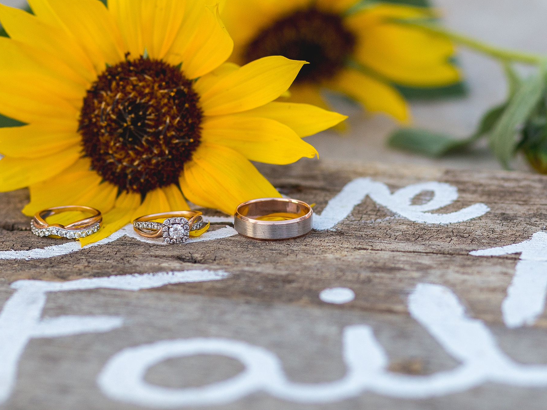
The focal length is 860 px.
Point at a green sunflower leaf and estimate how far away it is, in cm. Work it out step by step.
Position in the image: (425, 141)
Opposite edges: (388, 138), (470, 143)
Span in pixels = √((470 − 388)² + (143 − 138)²) = 82 px
Physical span ≈ 3.3 cm
Depth = focal length × physical span / span in pixels = 860 × 3.3 / 82 = 34.6 cm
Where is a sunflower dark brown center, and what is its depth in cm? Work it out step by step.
Position in the image: (141, 124)
Opposite edges: (130, 190), (151, 59)
Span in pixels = √((151 − 130)² + (190 − 59)²) = 133 px
Physical span ≈ 4.0 cm
Depth = focal length × physical span / span in pixels = 860 × 4.0 / 133 = 25.9 cm
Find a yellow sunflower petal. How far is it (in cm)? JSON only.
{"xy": [13, 94], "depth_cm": 25.9}
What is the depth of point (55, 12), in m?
0.256
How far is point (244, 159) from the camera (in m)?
0.261
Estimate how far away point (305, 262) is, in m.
0.243
